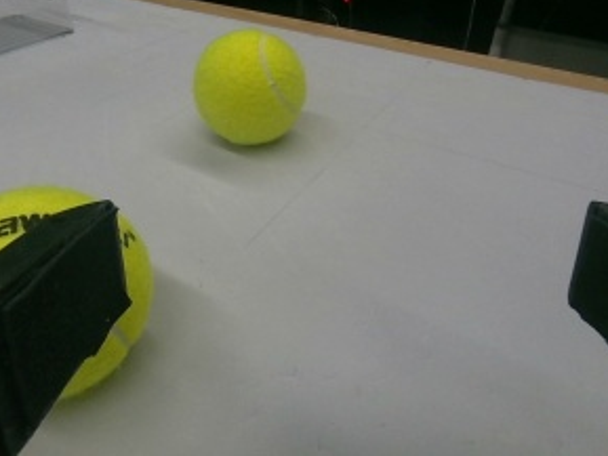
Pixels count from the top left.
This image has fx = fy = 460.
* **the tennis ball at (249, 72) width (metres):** 0.061
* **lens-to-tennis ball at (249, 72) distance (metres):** 0.237
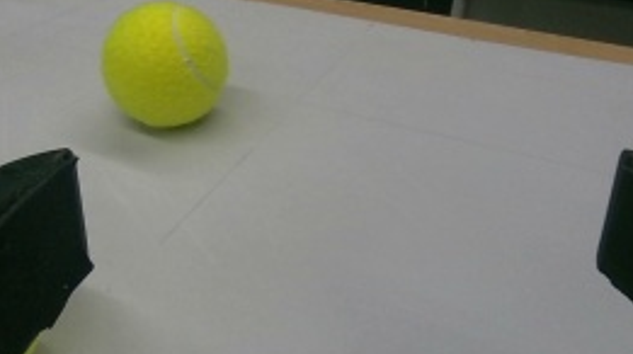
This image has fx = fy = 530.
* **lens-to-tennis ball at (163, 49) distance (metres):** 0.249
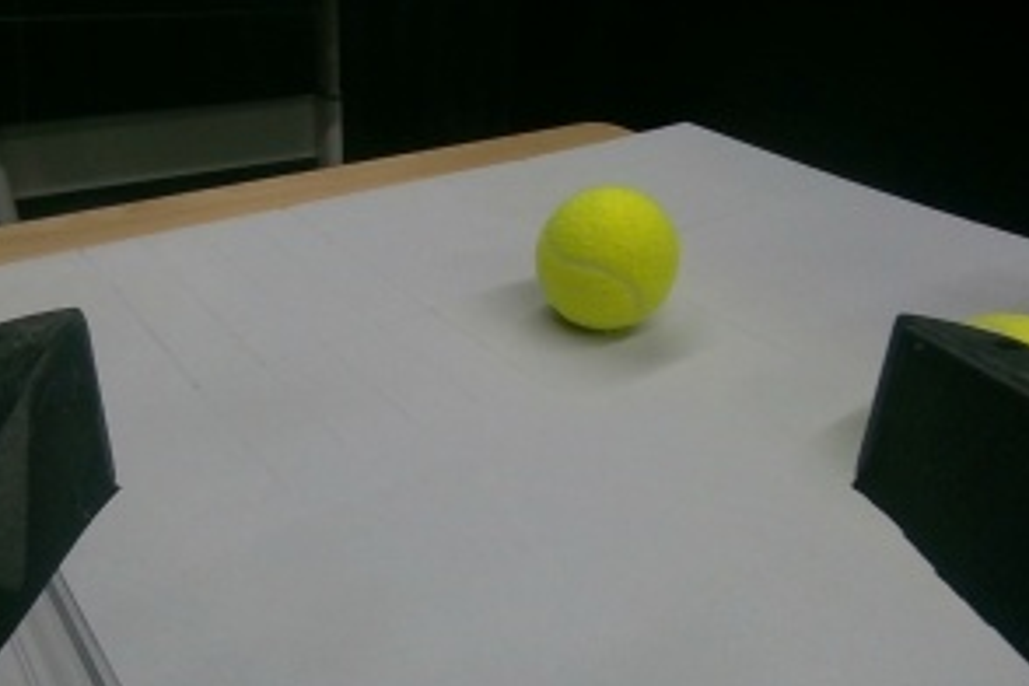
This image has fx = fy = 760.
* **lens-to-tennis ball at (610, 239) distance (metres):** 0.329
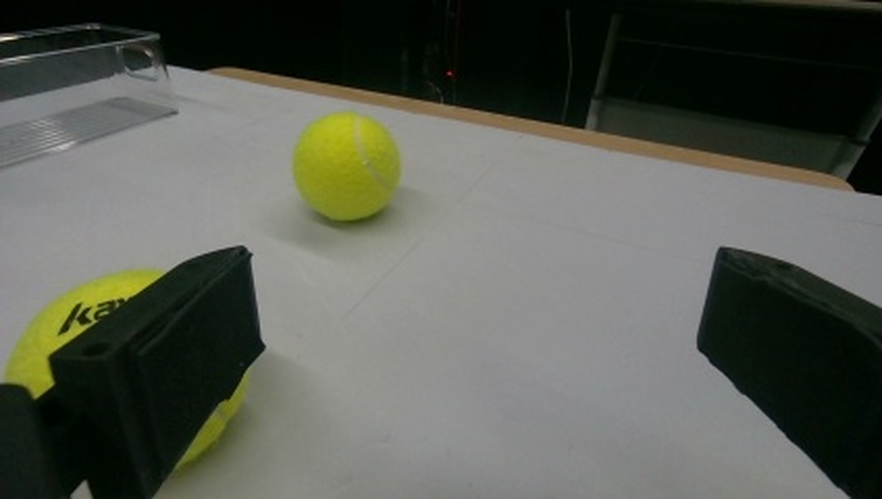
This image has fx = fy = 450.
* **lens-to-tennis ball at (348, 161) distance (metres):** 0.248
